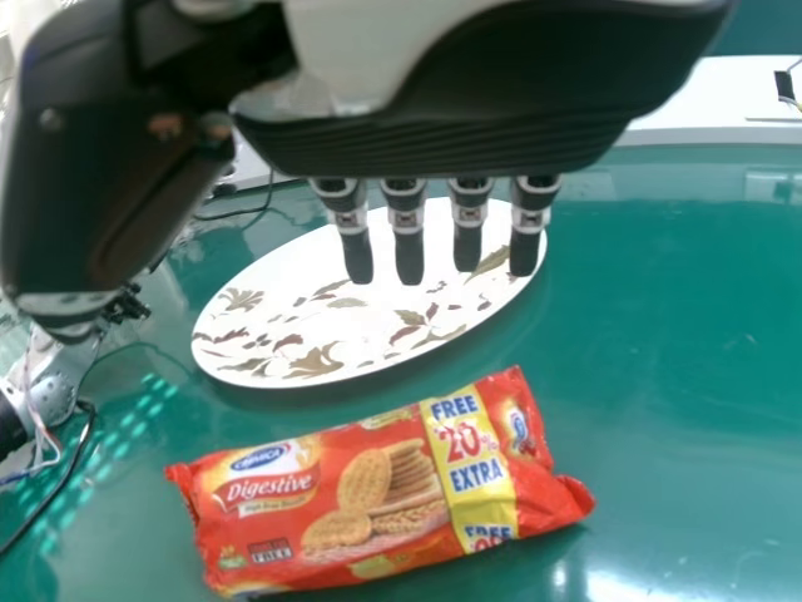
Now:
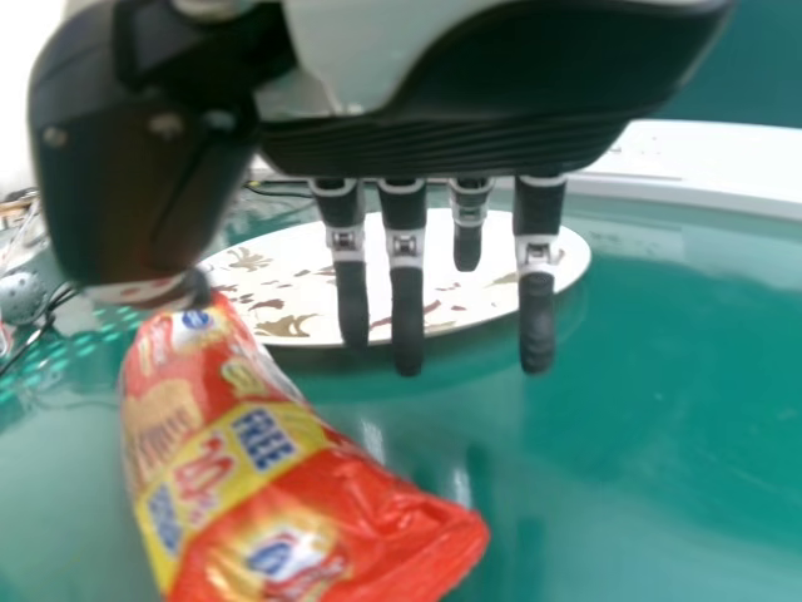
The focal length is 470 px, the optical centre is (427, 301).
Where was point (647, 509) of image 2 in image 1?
[648, 438]
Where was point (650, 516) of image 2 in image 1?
[651, 442]
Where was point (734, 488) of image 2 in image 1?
[703, 409]
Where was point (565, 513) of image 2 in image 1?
[595, 455]
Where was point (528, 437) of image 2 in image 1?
[550, 405]
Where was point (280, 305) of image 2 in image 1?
[299, 339]
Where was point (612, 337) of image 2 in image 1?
[585, 306]
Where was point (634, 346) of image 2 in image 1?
[604, 310]
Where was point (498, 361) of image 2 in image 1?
[505, 348]
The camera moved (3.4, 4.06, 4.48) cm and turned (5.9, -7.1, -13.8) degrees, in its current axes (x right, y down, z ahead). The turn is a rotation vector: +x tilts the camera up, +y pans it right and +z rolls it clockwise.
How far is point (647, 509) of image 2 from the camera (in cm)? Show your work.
Match in image 1: (648, 438)
Lens distortion: too large to triangulate
Depth by eye ≈ 12.5 cm
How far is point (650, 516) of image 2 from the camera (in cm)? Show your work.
Match in image 1: (651, 442)
Lens distortion: too large to triangulate
Depth by eye ≈ 12.2 cm
